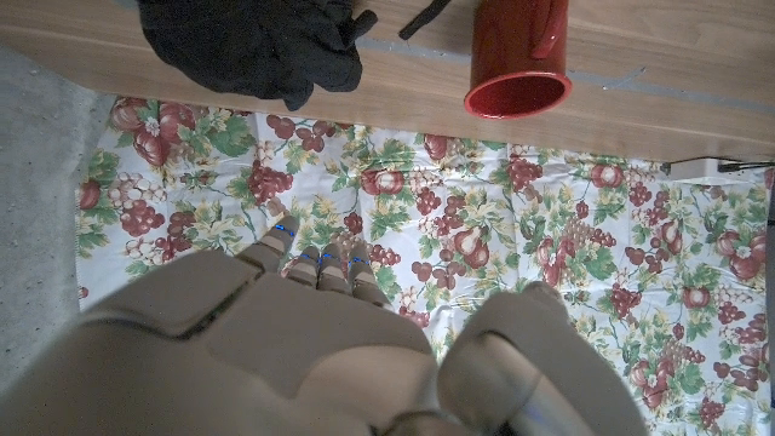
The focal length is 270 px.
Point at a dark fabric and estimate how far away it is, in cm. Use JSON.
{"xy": [254, 47], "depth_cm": 19.4}
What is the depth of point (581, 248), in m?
0.671
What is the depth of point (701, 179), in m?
0.682
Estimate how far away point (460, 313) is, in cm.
62.8
